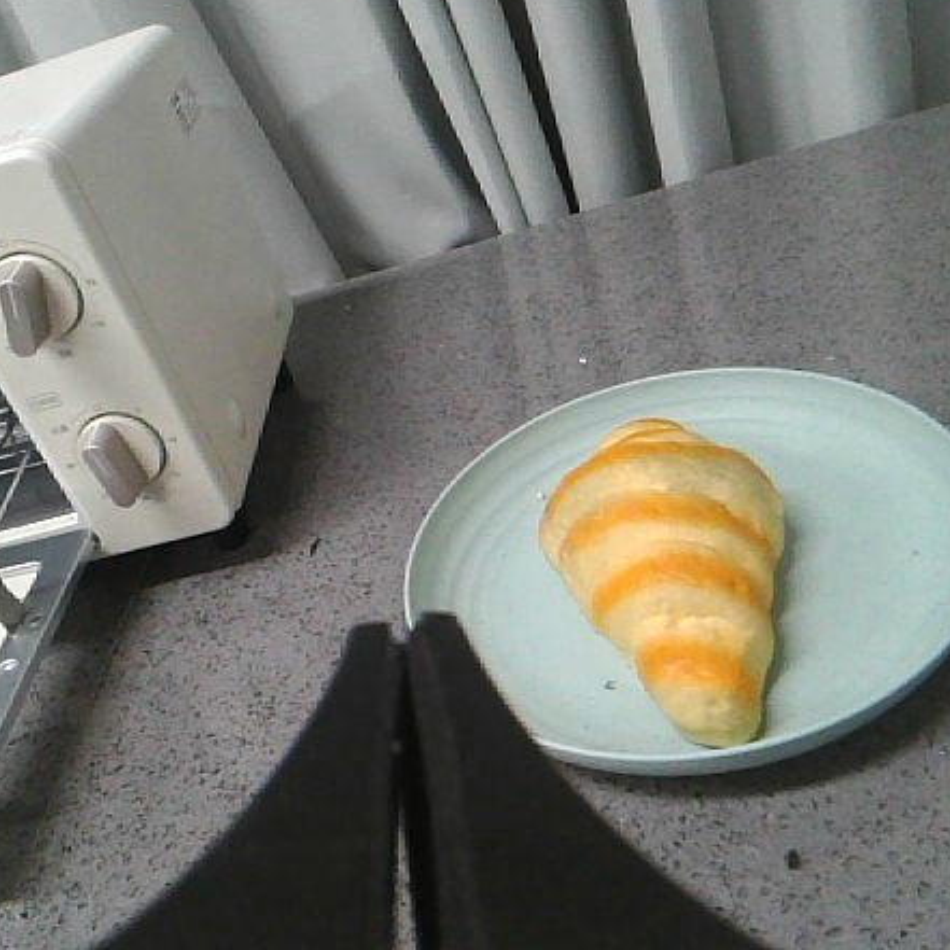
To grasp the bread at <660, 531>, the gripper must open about 0.092 meters.
